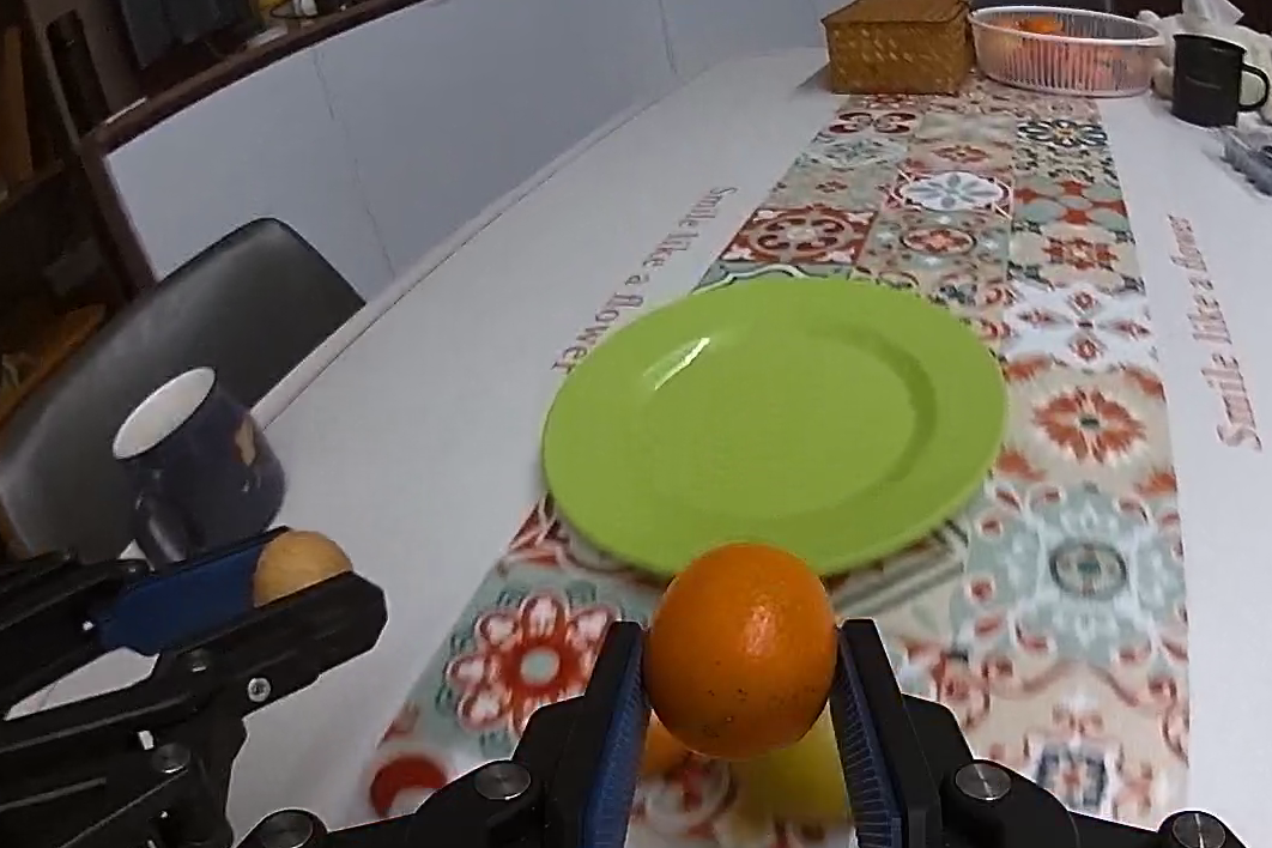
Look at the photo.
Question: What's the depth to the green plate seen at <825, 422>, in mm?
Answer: 358 mm.

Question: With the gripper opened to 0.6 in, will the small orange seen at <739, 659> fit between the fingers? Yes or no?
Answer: No.

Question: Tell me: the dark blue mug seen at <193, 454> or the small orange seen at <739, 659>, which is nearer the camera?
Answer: The small orange.

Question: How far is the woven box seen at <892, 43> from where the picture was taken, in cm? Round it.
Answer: 76 cm.

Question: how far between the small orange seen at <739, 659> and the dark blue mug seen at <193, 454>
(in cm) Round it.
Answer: 36 cm.

